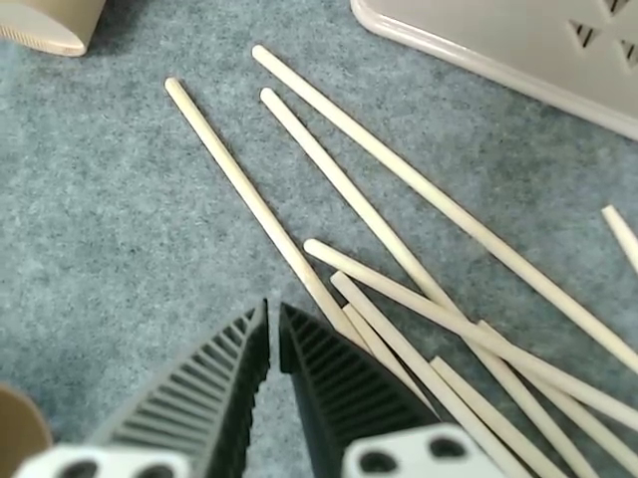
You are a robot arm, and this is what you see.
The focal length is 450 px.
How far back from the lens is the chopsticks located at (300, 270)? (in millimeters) That's 163 mm.
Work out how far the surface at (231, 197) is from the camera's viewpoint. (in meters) Depth: 0.171 m.
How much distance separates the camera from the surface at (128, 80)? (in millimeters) Approximately 180 mm.
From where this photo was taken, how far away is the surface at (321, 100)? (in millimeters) Close to 173 mm.
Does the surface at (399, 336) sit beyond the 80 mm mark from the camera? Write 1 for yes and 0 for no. 1
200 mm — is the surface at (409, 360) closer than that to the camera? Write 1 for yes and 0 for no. 1
